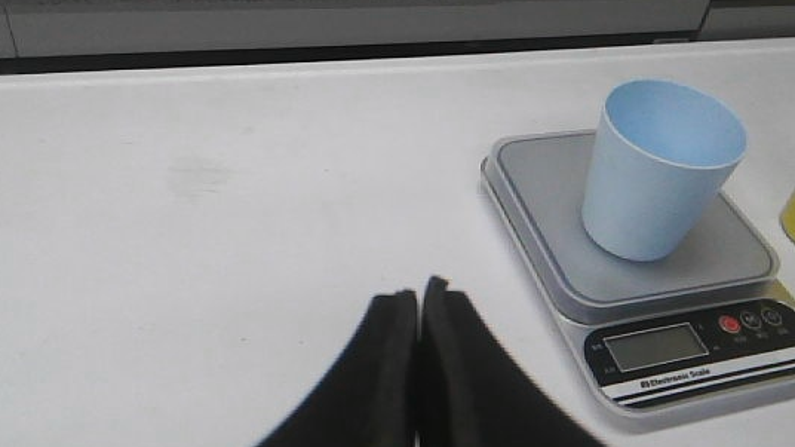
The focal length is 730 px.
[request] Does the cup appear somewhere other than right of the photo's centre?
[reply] No
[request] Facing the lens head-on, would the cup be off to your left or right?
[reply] Left
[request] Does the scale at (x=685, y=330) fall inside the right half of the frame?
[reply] Yes
